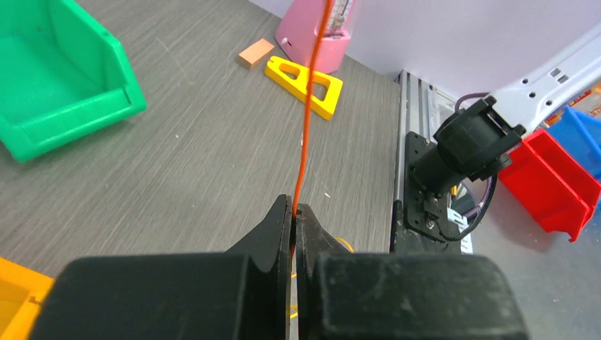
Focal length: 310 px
depth reading for the spot at pixel (504, 46) - 594 millimetres
nearer the camera, the spot at pixel (195, 34) or the spot at pixel (364, 103) - the spot at pixel (195, 34)
the spot at pixel (117, 185) distance from viewpoint - 296 millimetres
the spot at pixel (57, 157) distance from lens - 289 millimetres
